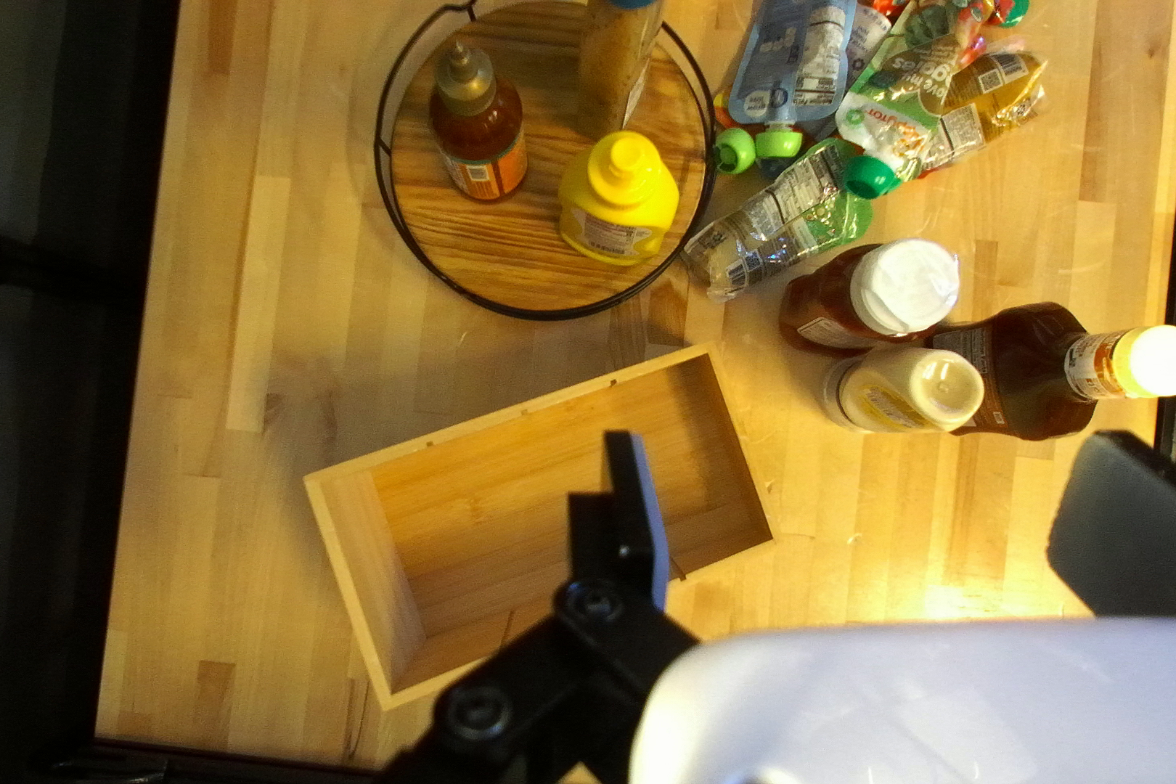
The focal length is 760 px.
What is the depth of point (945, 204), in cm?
57.0
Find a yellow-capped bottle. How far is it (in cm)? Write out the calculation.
Position in the image: (618, 192)
Edge pixels: (562, 177), (674, 215)
Span in pixels = sqrt((674 - 562)^2 + (215 - 177)^2) = 118 px
Real span ≈ 6.9 cm
Distance from the camera = focal length * real span / span in pixels = 760 * 6.9 / 118 = 44.4 cm
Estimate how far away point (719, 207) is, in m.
0.564
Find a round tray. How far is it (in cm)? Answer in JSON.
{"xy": [488, 246], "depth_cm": 55.2}
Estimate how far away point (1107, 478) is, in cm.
13.8
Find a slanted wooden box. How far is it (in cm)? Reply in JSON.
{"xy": [444, 507], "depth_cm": 56.2}
